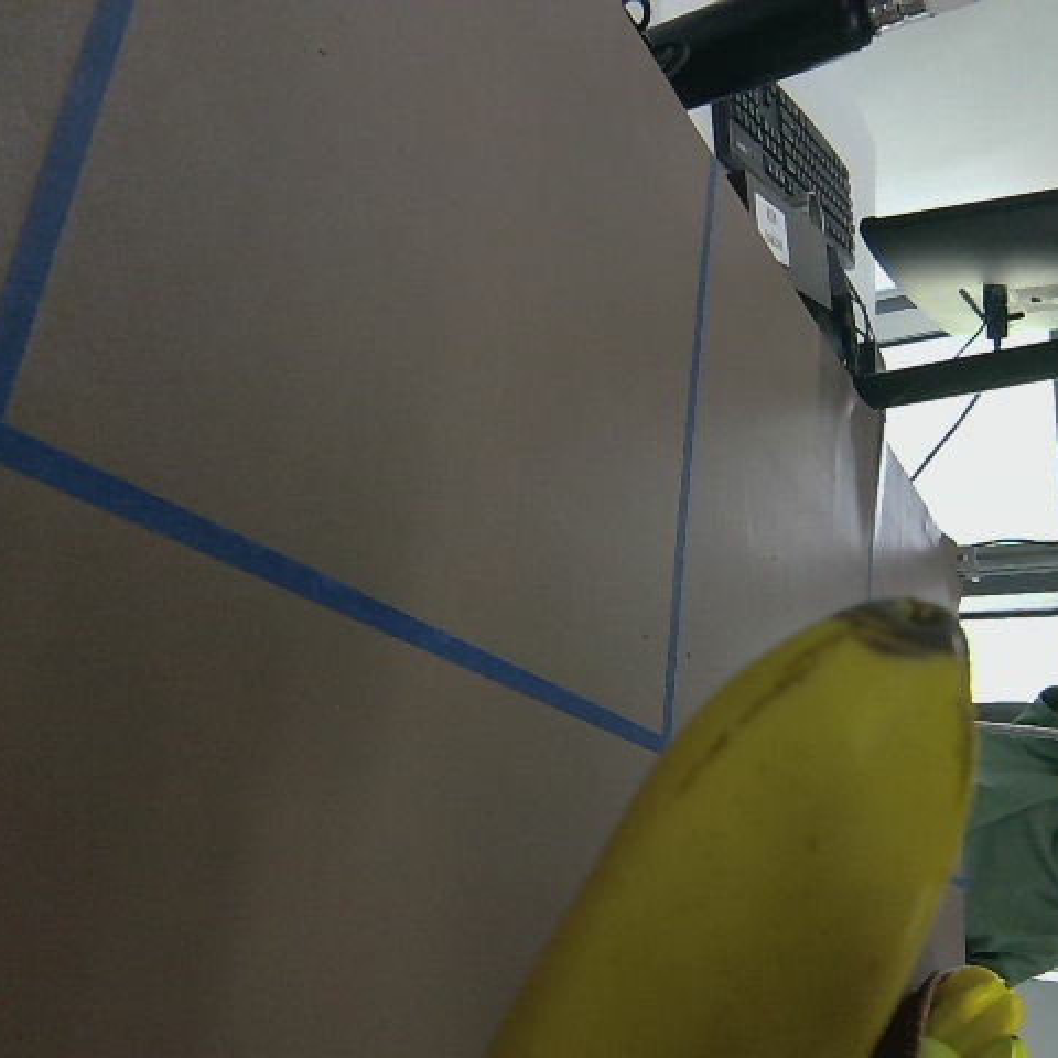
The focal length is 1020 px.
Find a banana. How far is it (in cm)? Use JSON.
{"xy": [752, 909], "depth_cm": 11.4}
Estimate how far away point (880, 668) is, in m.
0.119
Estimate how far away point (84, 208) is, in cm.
27.8
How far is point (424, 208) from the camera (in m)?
0.408
